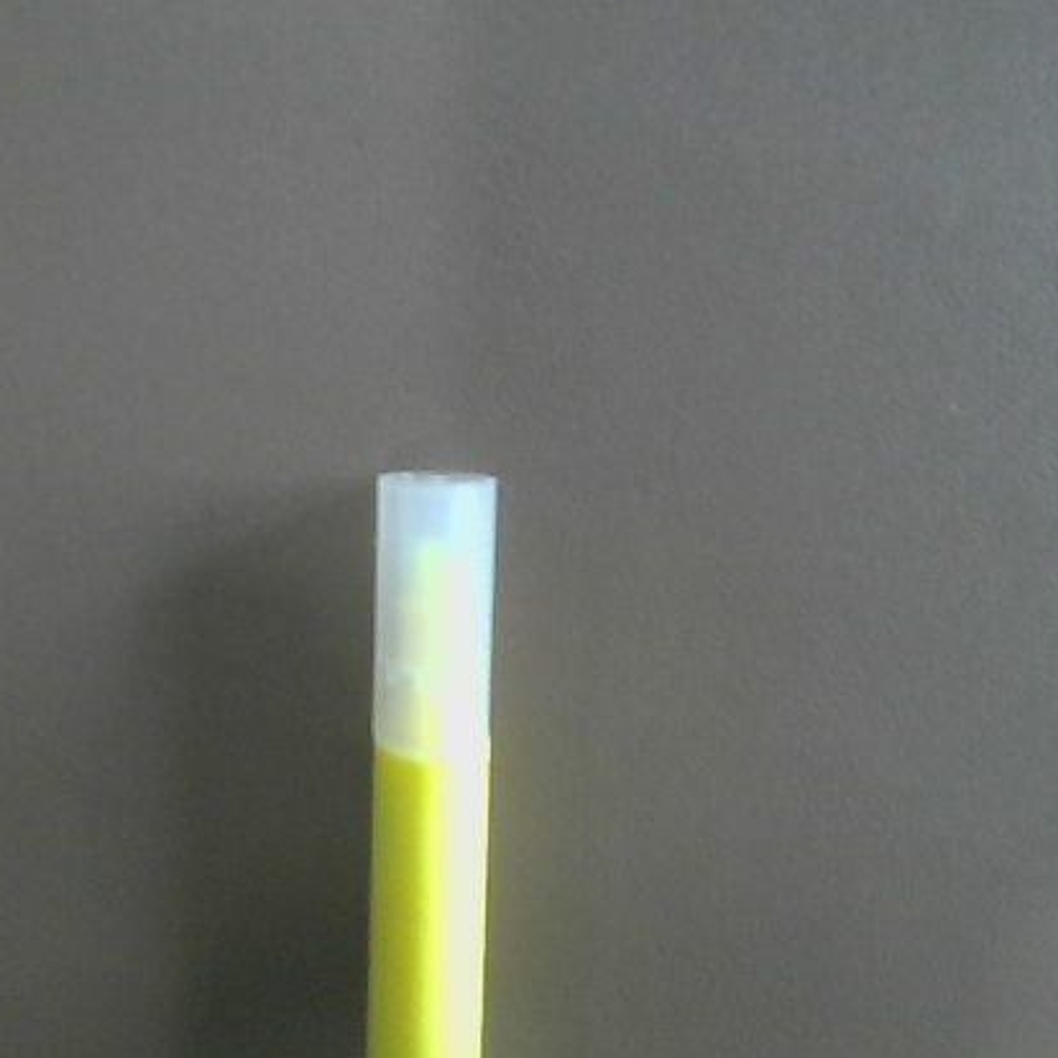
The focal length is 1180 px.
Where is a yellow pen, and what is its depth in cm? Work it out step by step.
Pixel: (435, 517)
Edges: (374, 787), (487, 789)
Apparent size = √((487 - 374)² + (789 - 787)²) = 113 px
Real size ≈ 1.5 cm
Distance = focal length · real size / apparent size = 1180 · 1.5 / 113 = 15.7 cm
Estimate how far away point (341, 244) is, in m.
0.16
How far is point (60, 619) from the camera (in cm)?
16.0
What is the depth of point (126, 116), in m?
0.15
